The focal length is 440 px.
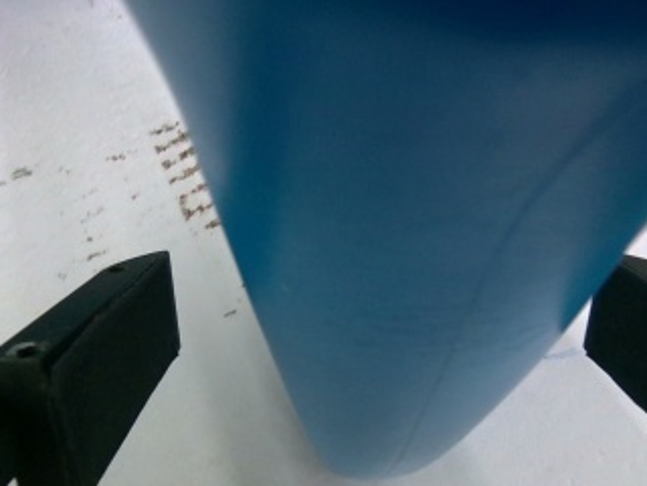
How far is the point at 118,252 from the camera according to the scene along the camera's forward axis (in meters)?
0.19

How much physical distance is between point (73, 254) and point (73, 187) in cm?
3.7

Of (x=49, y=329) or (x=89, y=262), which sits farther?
(x=89, y=262)

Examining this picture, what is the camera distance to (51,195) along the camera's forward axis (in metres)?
0.20

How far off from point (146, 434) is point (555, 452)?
135 mm

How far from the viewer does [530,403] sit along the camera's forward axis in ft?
0.49

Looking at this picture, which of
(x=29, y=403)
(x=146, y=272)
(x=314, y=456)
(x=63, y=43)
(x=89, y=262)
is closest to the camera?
(x=29, y=403)

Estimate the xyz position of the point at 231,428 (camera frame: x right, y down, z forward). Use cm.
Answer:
(-3.1, 6.2, 14.8)

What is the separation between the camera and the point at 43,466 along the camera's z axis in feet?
0.20

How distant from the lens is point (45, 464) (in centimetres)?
6.2

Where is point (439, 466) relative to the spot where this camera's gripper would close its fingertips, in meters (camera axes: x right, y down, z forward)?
(0.024, 0.066, 0.028)

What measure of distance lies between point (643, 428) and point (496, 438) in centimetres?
5.0

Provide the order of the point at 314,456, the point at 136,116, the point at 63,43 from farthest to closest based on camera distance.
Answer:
the point at 63,43
the point at 136,116
the point at 314,456

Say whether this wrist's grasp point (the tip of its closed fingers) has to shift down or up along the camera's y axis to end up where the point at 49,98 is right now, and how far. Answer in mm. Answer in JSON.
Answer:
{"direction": "up", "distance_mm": 83}

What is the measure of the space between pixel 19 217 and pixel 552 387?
228 millimetres

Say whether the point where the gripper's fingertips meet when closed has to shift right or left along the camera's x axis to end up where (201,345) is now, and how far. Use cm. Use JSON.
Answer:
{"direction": "left", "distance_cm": 5.8}

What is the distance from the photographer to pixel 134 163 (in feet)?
0.69

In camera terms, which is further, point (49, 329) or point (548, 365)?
point (548, 365)

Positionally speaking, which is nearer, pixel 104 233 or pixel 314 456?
pixel 314 456

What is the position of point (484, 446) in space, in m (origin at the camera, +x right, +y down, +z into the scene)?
(0.053, 0.067, 0.142)

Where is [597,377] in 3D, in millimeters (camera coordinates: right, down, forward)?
(97, 48, 151)

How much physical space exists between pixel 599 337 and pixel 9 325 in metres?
0.20

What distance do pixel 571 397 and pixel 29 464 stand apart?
0.509 feet

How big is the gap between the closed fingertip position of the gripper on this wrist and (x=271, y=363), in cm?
6.8

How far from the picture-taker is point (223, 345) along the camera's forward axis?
16.4cm

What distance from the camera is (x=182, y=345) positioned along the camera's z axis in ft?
0.54

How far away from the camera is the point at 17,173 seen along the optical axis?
0.21m
